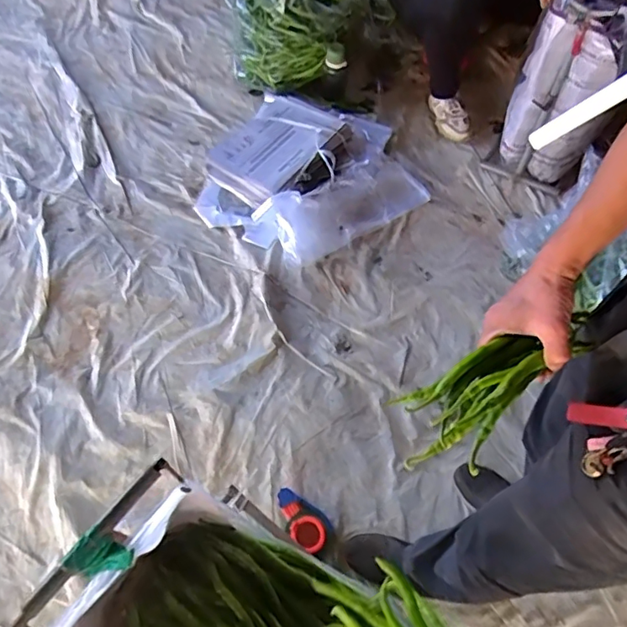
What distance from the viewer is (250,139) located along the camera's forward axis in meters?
1.69

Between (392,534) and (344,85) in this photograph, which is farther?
(344,85)

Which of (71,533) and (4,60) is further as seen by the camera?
(4,60)

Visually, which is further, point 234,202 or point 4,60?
point 4,60

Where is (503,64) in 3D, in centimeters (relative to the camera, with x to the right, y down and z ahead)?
(66.2, -86.7, 187.3)

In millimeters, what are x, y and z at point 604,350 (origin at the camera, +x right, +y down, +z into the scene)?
(319, 41, 591)

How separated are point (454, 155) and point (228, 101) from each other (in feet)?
2.62

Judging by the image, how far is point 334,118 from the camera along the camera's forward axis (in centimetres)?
177.2

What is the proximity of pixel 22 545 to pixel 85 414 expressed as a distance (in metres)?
0.30

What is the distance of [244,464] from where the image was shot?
1259 mm

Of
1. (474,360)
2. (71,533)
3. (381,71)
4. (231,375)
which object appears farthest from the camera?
(381,71)

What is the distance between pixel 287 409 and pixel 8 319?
2.548 ft

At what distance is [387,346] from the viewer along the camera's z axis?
1.41 m

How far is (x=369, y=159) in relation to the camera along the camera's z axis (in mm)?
1677

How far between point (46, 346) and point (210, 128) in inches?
35.31

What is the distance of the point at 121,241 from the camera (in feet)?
5.15

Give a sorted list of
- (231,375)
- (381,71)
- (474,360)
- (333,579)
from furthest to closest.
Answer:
(381,71), (231,375), (333,579), (474,360)

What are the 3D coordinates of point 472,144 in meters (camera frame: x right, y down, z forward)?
(0.507, -0.539, 1.713)

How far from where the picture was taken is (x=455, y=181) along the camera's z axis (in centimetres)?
166.3

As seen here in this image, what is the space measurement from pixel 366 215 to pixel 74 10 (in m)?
1.43

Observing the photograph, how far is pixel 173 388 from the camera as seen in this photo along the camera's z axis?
133.6cm

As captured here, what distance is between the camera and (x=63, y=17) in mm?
2005

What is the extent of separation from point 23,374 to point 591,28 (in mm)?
1588
